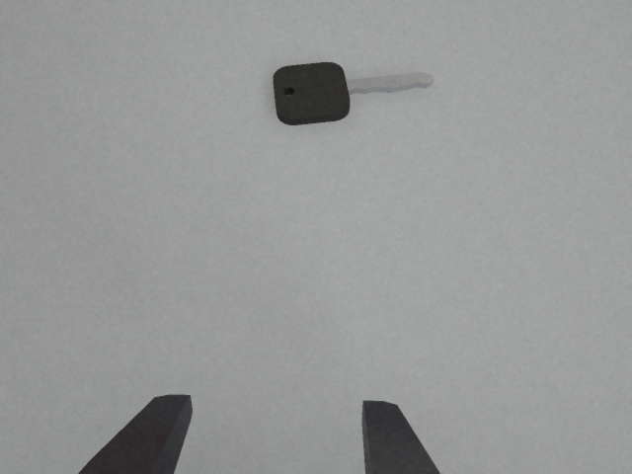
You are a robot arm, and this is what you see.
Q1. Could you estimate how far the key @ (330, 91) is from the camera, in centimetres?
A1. Looks like 15.1 cm.

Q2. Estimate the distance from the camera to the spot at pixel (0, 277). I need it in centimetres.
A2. Maybe 12.4 cm.

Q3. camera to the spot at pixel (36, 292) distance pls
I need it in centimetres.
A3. The depth is 12.1 cm.

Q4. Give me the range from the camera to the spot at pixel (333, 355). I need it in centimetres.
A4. Close to 11.1 cm.

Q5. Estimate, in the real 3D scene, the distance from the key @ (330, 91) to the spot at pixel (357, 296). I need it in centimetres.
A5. It comes to 7.6 cm.

